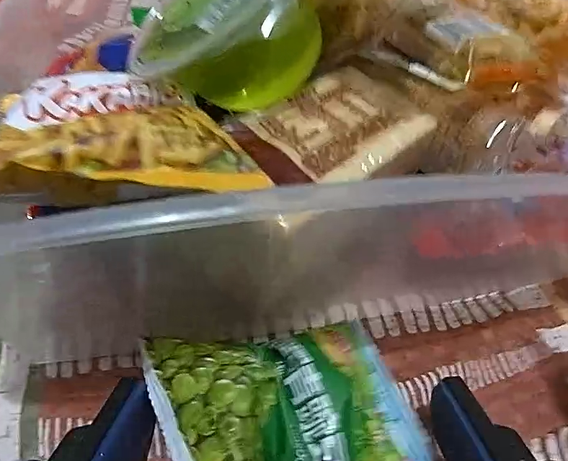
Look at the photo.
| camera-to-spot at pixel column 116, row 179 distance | 8 cm |
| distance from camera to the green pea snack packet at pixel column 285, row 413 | 10 cm |
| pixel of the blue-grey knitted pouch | blue-grey knitted pouch not found |
